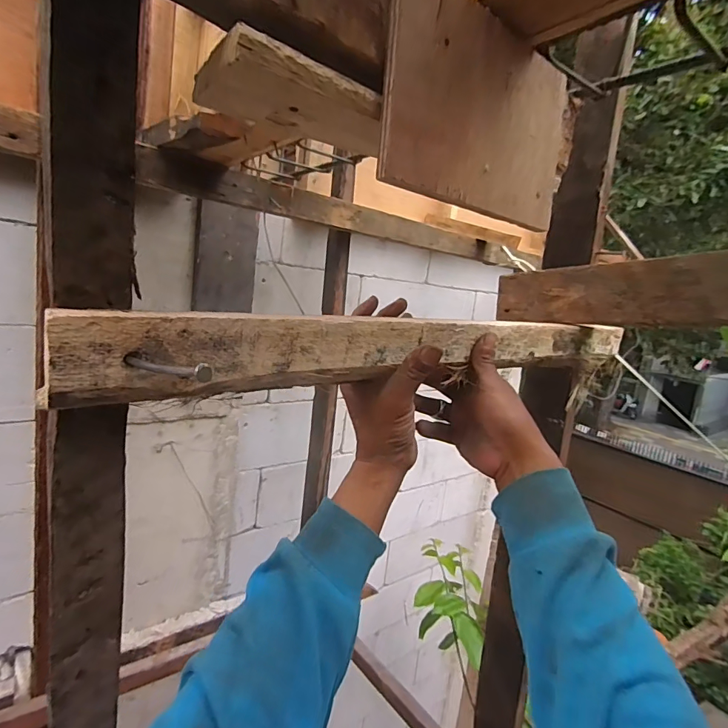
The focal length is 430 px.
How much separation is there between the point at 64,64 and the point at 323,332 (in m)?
0.20

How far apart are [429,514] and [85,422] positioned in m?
1.74

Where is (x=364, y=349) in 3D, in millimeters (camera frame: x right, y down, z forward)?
(-1, -12, 331)

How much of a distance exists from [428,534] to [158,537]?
1144mm

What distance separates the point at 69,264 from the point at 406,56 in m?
0.23

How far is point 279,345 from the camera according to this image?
280 millimetres

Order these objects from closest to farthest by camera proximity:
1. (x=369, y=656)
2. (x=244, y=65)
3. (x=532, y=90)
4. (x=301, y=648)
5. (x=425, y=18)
(x=244, y=65), (x=425, y=18), (x=301, y=648), (x=532, y=90), (x=369, y=656)

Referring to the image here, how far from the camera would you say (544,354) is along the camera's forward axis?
20.45 inches

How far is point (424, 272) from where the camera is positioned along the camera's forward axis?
151.3cm

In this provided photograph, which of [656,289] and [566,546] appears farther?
[656,289]

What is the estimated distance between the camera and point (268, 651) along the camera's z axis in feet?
0.97

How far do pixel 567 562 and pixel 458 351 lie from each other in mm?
186

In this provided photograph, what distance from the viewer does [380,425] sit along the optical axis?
0.36m

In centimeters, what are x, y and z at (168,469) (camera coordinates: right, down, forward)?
(-50.2, 26.8, 105.8)

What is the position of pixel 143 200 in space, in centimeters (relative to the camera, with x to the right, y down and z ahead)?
(-46.6, -34.6, 84.9)

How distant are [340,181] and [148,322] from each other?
35.99 inches

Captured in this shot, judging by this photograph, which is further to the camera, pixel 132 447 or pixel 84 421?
pixel 132 447

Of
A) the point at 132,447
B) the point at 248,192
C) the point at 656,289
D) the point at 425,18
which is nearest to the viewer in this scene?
the point at 425,18

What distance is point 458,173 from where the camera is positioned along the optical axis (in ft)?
0.99

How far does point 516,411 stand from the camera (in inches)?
15.05

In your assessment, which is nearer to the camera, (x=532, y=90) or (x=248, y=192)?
(x=532, y=90)

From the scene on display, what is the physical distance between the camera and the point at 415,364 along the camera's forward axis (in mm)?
342

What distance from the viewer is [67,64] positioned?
0.628ft
